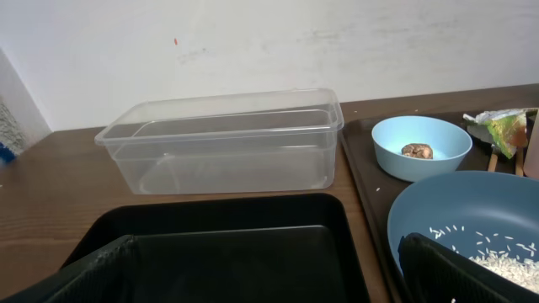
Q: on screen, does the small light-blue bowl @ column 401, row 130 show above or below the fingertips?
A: above
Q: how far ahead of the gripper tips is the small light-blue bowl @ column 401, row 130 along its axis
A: 309 mm
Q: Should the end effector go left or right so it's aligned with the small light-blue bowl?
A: right
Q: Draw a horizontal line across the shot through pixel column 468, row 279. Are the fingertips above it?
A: yes
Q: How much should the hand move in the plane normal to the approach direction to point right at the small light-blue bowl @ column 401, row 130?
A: 194 mm to the right / 78 mm down
